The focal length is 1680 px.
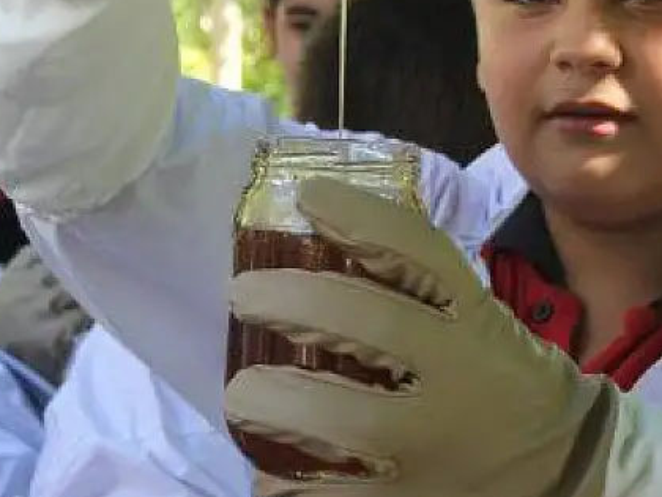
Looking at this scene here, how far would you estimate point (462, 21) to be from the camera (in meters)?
2.66

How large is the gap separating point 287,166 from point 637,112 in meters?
0.41

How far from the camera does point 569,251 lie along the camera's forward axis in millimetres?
1689

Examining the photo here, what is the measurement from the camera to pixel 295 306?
114cm

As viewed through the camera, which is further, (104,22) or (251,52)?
(251,52)

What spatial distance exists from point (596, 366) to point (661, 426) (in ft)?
1.32

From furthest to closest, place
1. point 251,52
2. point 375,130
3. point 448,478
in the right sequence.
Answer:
point 251,52
point 375,130
point 448,478

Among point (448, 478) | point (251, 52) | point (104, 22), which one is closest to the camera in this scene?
point (448, 478)

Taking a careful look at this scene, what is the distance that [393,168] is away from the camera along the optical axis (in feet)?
4.24

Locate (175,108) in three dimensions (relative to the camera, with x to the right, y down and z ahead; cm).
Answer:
(-15, -14, 162)

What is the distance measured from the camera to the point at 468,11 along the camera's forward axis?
8.83ft

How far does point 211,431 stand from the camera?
2182 mm

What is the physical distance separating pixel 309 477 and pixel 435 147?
4.67 ft

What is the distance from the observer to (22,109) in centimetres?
148

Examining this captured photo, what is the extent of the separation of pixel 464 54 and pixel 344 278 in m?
1.51

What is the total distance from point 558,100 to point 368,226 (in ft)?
1.49

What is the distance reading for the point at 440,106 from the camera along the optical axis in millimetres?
2573

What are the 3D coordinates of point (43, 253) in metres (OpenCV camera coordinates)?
(-0.29, 0.00, 1.66)

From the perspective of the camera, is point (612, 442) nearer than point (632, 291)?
Yes

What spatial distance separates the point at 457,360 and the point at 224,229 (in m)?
0.53

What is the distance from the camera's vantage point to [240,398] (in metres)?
1.17

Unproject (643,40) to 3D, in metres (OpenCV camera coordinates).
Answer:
(0.28, -0.19, 1.53)

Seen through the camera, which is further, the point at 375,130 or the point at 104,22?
the point at 375,130
